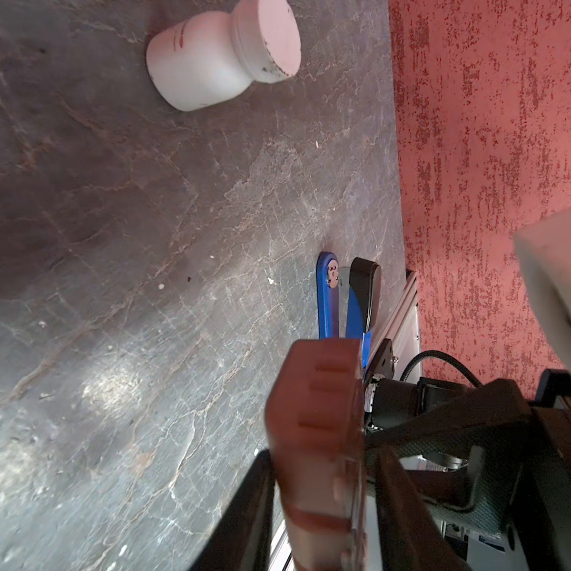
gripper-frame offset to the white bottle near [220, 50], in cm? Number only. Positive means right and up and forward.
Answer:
[-4.5, 11.0, 11.0]
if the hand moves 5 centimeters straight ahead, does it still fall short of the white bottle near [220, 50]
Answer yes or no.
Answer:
Yes
